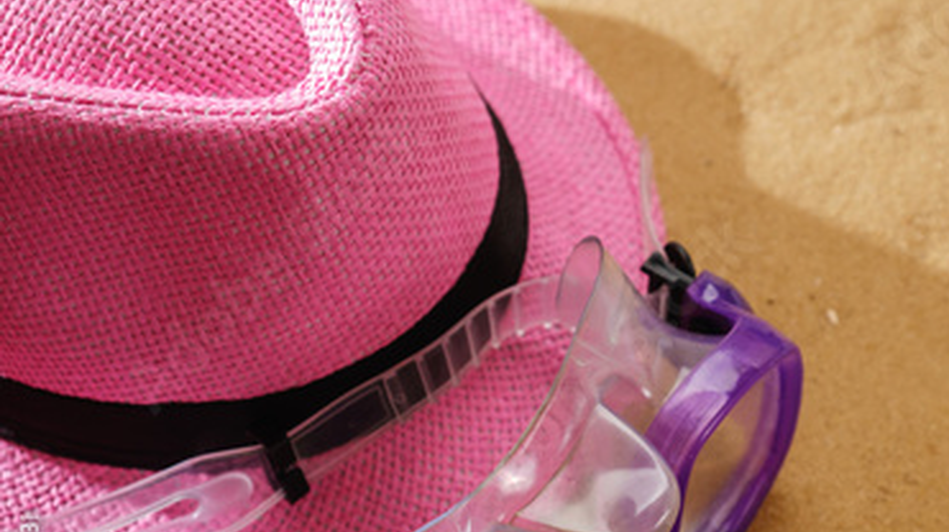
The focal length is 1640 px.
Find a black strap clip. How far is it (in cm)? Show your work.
Location: (671, 280)
Edge pixels: (666, 244), (679, 326)
Size in the image = √((679 − 666)² + (326 − 244)²) = 83 px
Real size ≈ 2.2 cm
Distance from the camera = focal length × real size ÷ size in the image = 1640 × 2.2 ÷ 83 = 43.5 cm
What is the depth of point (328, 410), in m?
0.388
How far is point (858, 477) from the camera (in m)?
0.485
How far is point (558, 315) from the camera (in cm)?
41.9
